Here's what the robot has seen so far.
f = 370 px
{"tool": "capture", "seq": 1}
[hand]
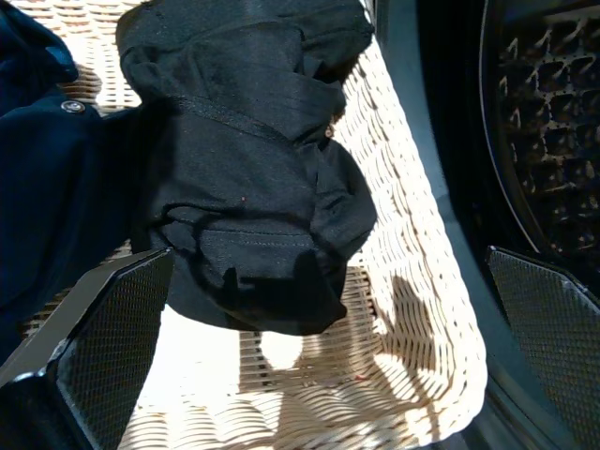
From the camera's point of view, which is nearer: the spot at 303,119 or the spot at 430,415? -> The spot at 430,415, by the look of it.
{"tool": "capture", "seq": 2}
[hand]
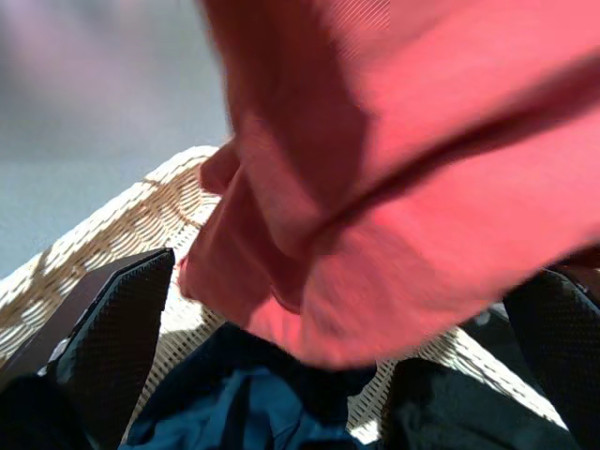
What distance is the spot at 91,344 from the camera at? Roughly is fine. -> I'd estimate 0.07 metres.
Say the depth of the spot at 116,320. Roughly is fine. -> 0.08 metres or so.
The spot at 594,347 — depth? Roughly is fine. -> It's about 0.07 metres away.
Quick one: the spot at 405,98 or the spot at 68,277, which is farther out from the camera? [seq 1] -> The spot at 405,98, by depth.
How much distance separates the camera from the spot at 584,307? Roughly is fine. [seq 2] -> Around 0.07 metres.
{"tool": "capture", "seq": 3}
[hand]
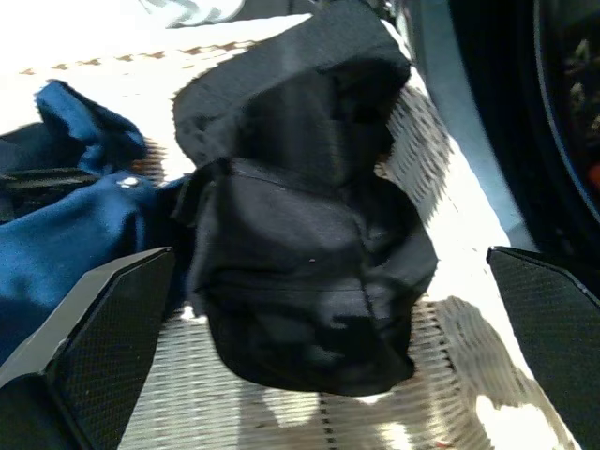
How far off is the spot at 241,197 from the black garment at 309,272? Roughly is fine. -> The distance is about 0.06 metres.
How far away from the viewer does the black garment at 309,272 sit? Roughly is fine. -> Around 0.20 metres.
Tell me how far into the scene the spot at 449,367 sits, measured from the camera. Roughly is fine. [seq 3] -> It's roughly 0.22 metres from the lens.
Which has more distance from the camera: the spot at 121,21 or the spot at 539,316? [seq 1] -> Probably the spot at 121,21.
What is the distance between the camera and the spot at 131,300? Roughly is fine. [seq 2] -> 0.08 metres, roughly.
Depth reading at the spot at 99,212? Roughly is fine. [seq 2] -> That's 0.31 metres.
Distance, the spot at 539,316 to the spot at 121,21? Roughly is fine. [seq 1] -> Somewhere around 0.30 metres.
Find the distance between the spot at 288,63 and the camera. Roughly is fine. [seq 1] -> About 0.23 metres.
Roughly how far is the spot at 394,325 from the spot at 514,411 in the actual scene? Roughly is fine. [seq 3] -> Somewhere around 0.07 metres.
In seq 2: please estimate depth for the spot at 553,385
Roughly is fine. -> 0.08 metres or so.
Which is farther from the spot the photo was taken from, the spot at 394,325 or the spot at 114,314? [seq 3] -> Looks like the spot at 394,325.
